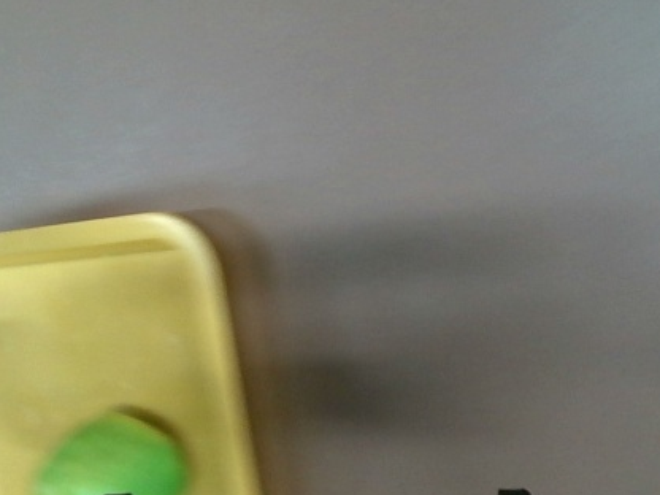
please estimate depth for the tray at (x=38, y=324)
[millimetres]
around 418 mm

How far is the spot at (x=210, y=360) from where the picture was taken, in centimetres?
around 34 cm

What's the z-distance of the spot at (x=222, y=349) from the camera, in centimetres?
around 34 cm

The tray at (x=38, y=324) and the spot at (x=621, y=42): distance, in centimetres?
around 38 cm

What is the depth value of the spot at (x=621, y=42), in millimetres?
around 267 mm

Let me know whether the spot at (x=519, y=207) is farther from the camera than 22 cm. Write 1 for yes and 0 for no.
1

